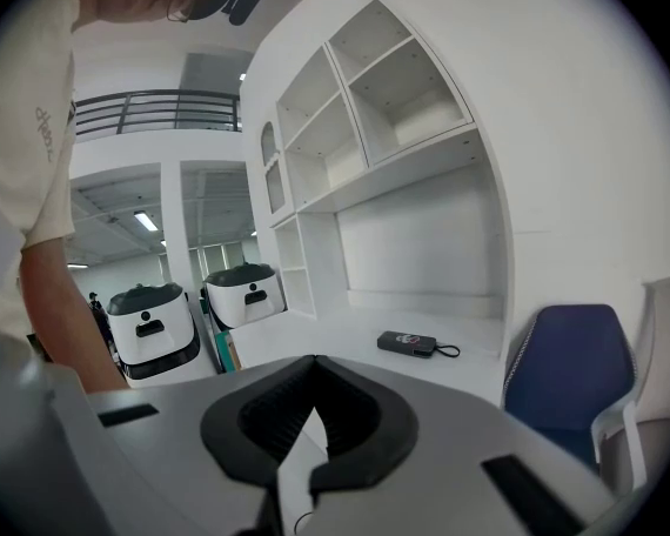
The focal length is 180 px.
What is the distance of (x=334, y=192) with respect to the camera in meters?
0.592

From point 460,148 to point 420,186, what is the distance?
0.248 m

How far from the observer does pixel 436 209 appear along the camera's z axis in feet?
1.898

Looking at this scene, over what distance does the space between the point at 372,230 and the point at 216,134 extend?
2.266 metres

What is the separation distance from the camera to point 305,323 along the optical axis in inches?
31.38

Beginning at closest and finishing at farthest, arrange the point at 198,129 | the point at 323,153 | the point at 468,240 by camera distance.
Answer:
the point at 468,240
the point at 323,153
the point at 198,129

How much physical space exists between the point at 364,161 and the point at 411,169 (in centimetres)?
14.5

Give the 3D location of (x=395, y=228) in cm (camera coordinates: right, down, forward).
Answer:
(25.0, -16.2, 71.1)

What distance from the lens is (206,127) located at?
1.647 m

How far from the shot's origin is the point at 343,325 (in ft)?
2.349

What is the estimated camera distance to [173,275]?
1327mm

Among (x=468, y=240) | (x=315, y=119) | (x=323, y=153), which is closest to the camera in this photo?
(x=468, y=240)

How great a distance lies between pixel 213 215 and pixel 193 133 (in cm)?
250.9

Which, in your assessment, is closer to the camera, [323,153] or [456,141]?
[456,141]

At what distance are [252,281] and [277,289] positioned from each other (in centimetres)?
23.5

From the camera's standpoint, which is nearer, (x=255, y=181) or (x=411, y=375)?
(x=411, y=375)

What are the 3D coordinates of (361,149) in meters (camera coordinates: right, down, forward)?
(0.083, -0.347, 0.470)

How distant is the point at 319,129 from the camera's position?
644 mm

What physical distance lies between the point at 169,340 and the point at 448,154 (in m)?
1.495

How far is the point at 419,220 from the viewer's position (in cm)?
63.5

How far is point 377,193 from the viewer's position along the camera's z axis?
0.697 meters

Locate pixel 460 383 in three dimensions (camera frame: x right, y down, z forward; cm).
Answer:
(26.7, 23.8, 29.4)
